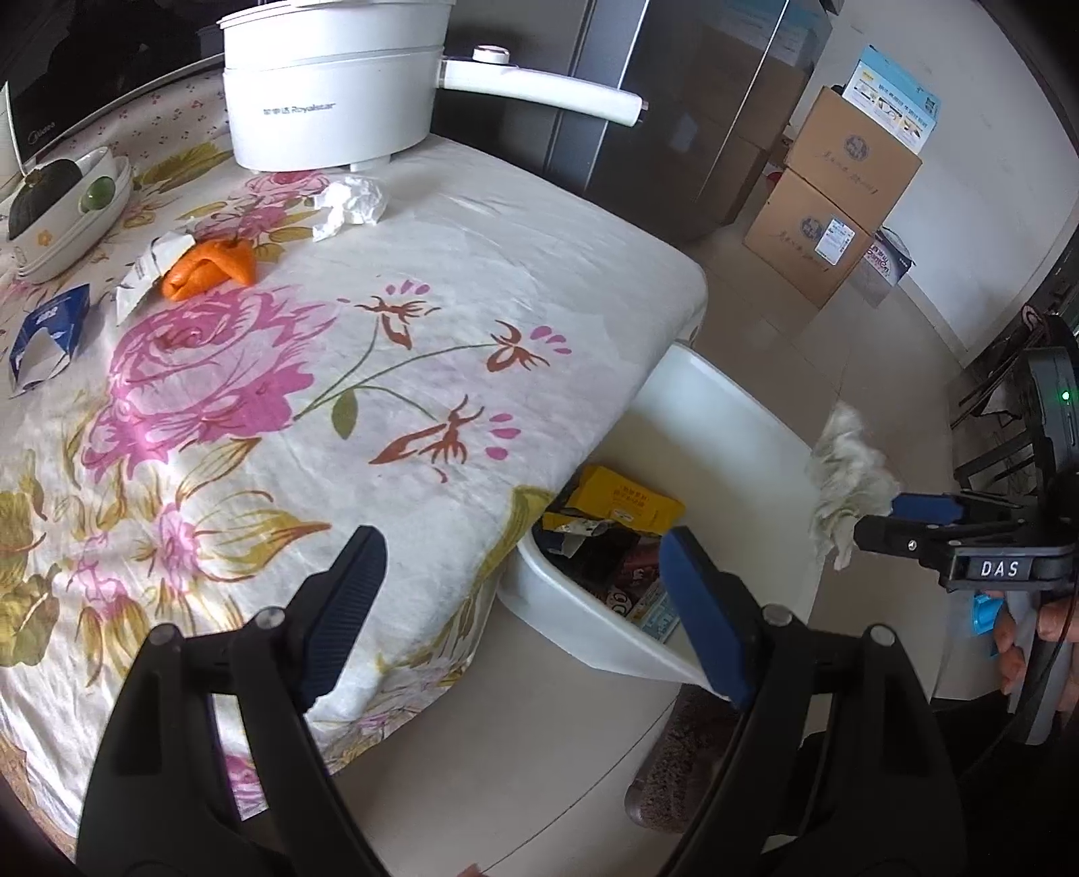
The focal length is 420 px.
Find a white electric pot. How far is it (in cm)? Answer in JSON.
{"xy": [361, 90], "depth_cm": 23.9}
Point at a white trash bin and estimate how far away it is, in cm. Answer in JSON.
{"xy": [694, 436], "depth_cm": 37.1}
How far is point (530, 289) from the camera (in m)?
0.251
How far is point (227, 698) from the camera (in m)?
0.108
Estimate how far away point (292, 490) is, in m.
0.156
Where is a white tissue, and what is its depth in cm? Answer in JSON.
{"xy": [357, 199], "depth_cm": 23.4}
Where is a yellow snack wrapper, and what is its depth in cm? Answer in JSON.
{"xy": [605, 494], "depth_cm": 42.7}
